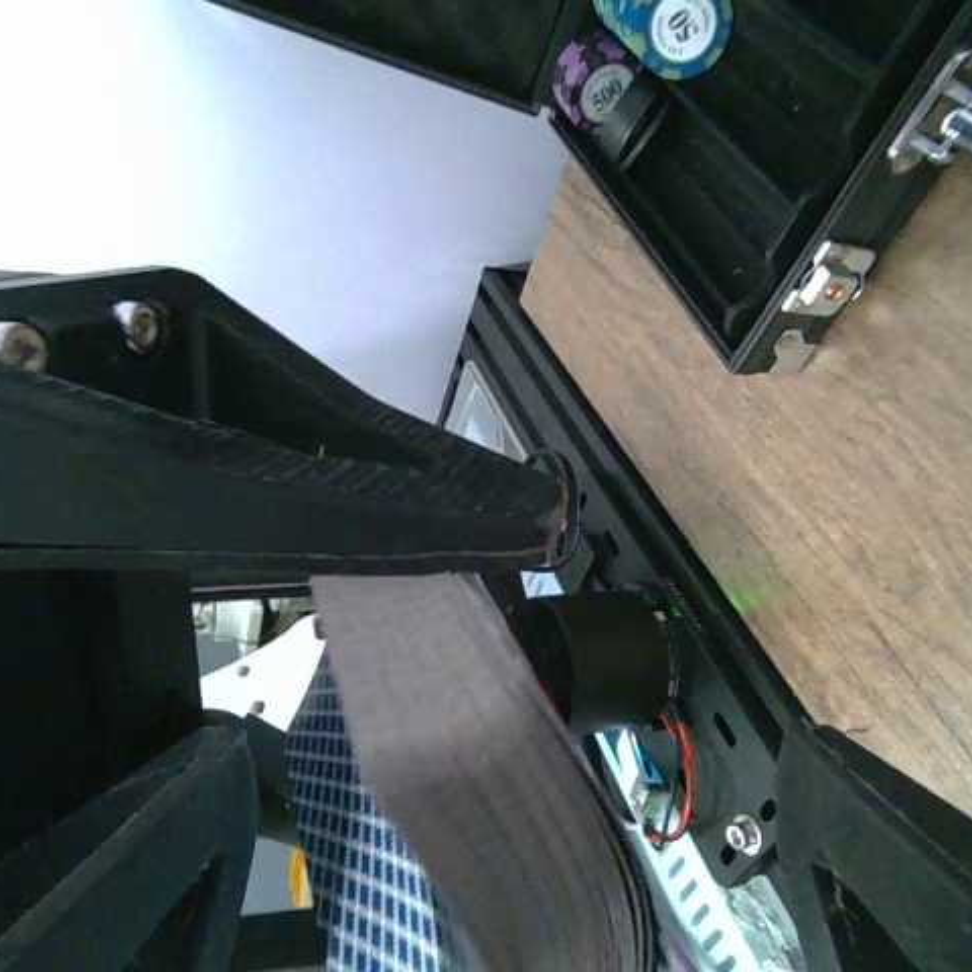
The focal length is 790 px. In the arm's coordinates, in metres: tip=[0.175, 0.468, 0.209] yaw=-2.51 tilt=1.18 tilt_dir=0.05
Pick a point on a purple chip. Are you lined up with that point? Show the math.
Purple chip: at (592, 86)
Going straight down, the gripper lands: right of the picture
Error right in the picture: about -0.206 m
Error up in the picture: about 0.246 m
Picture right, in the arm's axes = (cos(yaw), sin(yaw)) = (cos(-2.51), sin(-2.51)) = (-0.807, -0.590)
Picture up, in the arm's axes = (-sin(yaw), cos(yaw)) = (0.590, -0.807)
Move = error right * picture right + error up * picture up = -0.206 * (-0.807, -0.590) + 0.246 * (0.590, -0.807) = (0.311, -0.077) m
New position = tip + move = (0.175, 0.468) + (0.311, -0.077) = (0.486, 0.391) m
Length of the move = sqrt(0.311^2 + (-0.077)^2) = 0.320 m
Lined up (within 0.02 m)? 0.320 >= 0.02, so no
